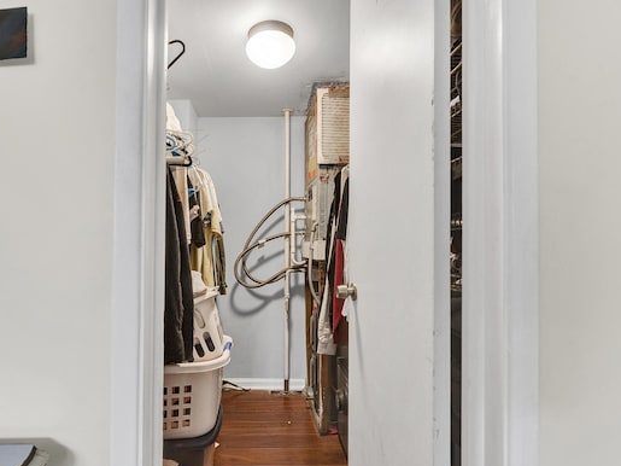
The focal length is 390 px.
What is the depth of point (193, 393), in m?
1.382
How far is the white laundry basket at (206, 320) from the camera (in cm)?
148.3
